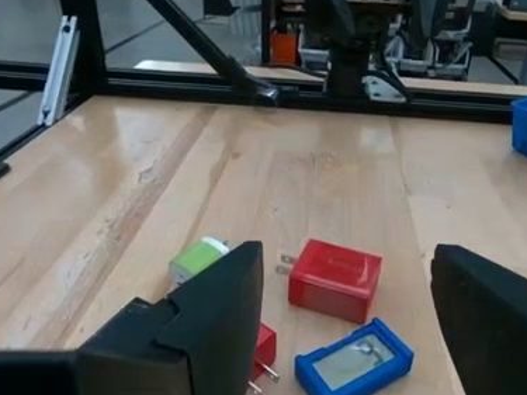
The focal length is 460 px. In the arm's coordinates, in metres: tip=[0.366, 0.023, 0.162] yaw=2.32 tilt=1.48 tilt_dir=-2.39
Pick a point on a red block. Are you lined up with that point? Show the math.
Red block: pixel (335, 274)
Where the gripper would land if it went straight down: below the picture
Offset right in the picture ≈ 0.016 m
Offset up in the picture ≈ 0.158 m
Picture right, in the arm's axes = (cos(yaw), sin(yaw)) = (cos(2.32), sin(2.32)) = (-0.681, 0.732)
Picture up, in the arm's axes = (-sin(yaw), cos(yaw)) = (-0.732, -0.681)
Move = offset right × picture right + offset up × picture up = 0.016 × (-0.681, 0.732) + 0.158 × (-0.732, -0.681) = (-0.127, -0.096) m
Target = tip + move = (0.366, 0.023) + (-0.127, -0.096) = (0.239, -0.073) m
Length of the move = √((-0.127)² + (-0.096)²) = 0.159 m
Lined up (within 0.02 m)? 0.159 ≥ 0.02, so no
